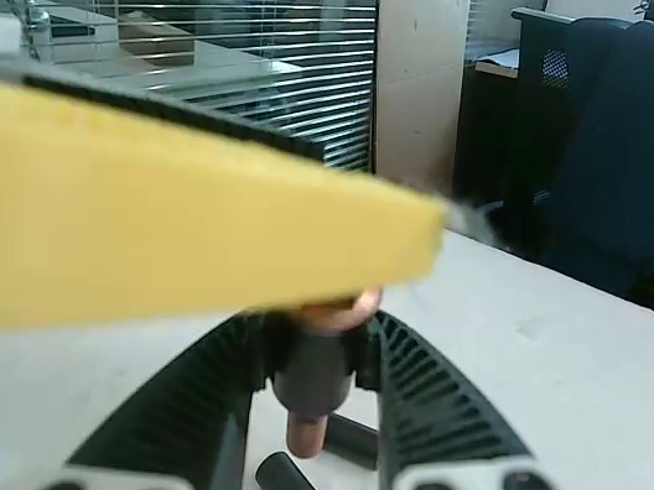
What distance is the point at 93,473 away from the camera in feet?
0.26

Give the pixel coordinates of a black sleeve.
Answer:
(309, 373)

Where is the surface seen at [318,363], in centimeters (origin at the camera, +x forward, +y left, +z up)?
(11.9, 0.2, -2.5)

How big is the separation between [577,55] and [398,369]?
64.1 cm

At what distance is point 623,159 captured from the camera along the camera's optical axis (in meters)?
0.61

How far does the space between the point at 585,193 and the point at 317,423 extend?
0.60 metres

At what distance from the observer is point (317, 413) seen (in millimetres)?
127

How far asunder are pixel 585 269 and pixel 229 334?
64.8 centimetres

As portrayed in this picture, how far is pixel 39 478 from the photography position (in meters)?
0.08

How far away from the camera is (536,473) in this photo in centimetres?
8.0

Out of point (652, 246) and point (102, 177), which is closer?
point (102, 177)

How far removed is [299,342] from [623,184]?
60.6cm

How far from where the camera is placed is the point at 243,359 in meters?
0.11

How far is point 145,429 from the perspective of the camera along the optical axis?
89 millimetres

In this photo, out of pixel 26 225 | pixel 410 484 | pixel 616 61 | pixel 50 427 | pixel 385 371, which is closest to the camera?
pixel 26 225

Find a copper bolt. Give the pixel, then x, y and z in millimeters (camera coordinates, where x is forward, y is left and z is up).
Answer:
(335, 311), at (115, -2, -14)

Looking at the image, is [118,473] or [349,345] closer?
[118,473]

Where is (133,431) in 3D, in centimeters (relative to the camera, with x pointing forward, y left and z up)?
(8.9, 3.0, -2.9)

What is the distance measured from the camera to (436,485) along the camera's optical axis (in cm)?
7.7
